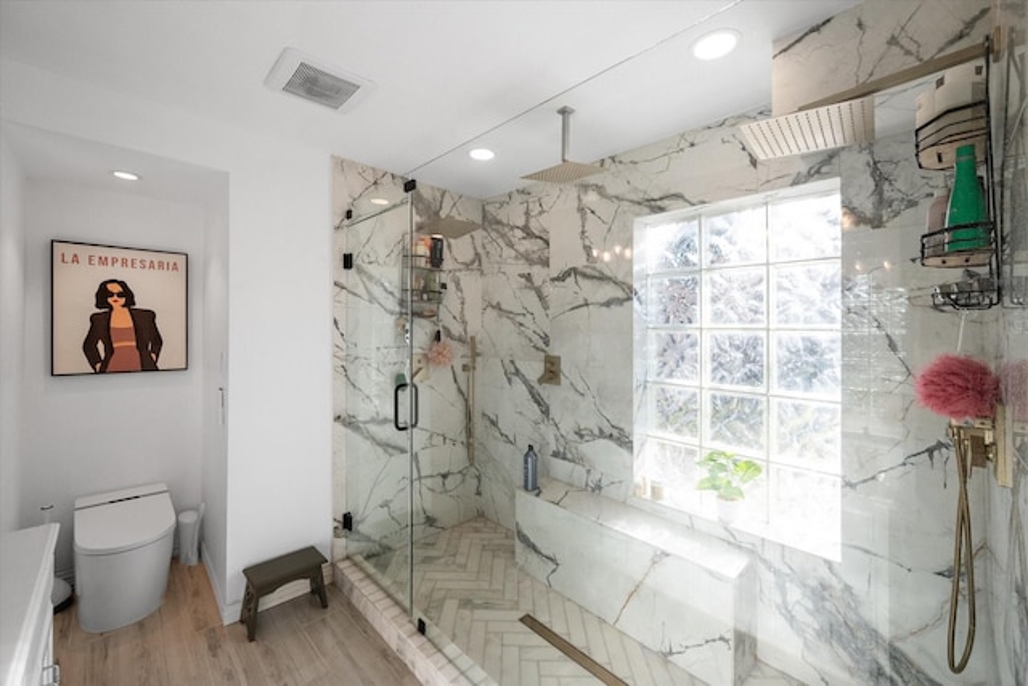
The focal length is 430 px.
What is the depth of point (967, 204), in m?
0.859
